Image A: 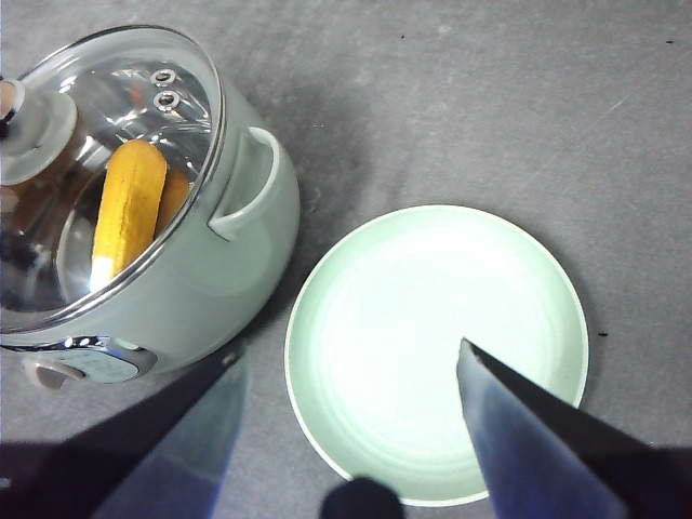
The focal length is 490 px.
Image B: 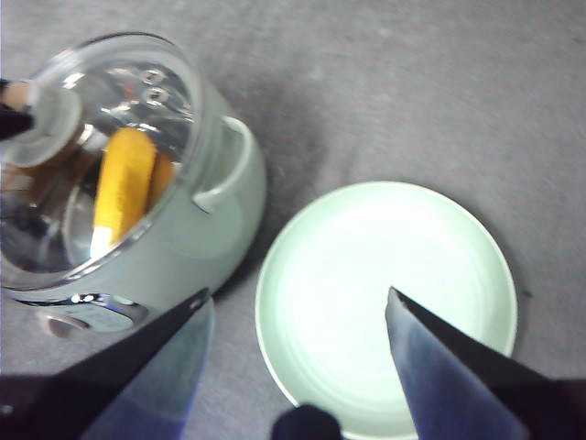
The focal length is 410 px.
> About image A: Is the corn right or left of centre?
Left
